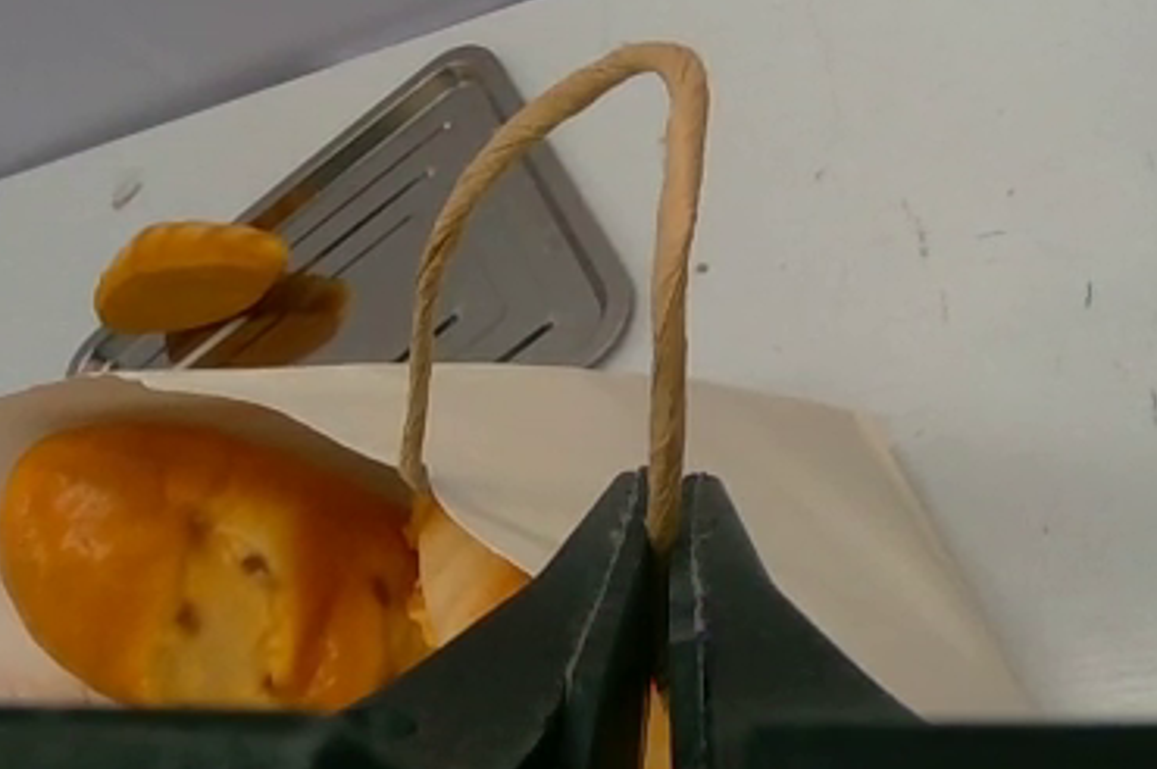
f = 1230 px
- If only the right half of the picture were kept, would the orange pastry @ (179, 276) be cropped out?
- yes
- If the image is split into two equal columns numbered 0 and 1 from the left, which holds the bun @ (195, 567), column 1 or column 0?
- column 0
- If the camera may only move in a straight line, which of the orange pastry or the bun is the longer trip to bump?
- the orange pastry
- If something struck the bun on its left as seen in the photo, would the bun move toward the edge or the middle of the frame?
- the middle
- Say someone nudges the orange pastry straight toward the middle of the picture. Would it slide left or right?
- right
